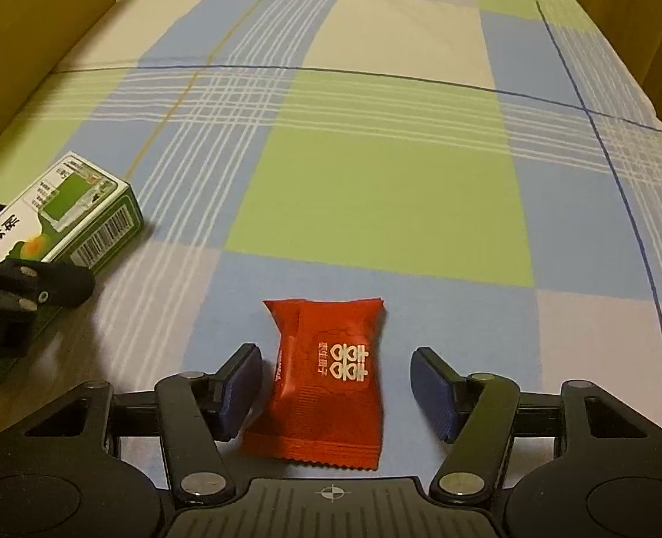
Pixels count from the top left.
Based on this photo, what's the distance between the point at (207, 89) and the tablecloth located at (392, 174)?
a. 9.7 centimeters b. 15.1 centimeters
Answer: b
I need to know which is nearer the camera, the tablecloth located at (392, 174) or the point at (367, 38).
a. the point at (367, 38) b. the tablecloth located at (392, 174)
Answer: b
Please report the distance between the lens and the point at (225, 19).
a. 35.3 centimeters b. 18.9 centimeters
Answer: a
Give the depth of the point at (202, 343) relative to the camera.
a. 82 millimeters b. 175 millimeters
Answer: b
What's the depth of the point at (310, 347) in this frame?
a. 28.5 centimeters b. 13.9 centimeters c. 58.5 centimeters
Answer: b
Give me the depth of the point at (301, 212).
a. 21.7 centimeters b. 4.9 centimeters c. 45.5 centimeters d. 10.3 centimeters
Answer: a
